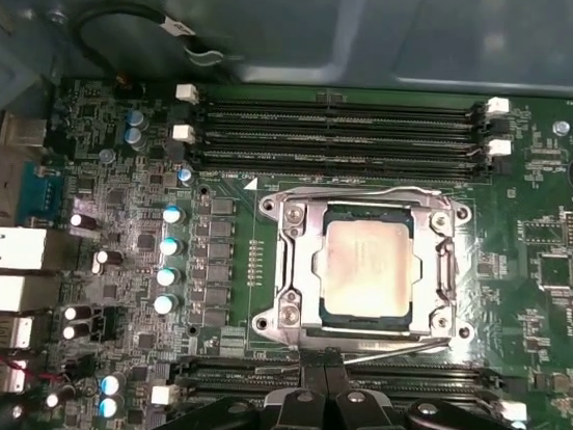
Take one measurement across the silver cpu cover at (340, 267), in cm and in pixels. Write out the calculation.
True span ~ 8.4 cm
Endpoints: (276, 264), (456, 273)
Span in pixels = sqrt((456 - 276)**2 + (273 - 264)**2) = 180 px
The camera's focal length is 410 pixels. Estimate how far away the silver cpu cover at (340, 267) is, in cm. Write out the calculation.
Distance from the camera = focal length * true span / span in pixels = 410 * 8.4 / 180 = 19.1 cm
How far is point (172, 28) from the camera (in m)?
0.169
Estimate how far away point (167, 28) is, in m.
0.169
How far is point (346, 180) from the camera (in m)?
0.203
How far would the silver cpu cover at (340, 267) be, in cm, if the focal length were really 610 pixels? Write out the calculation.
Distance from the camera = focal length * true span / span in pixels = 610 * 8.4 / 180 = 28.5 cm
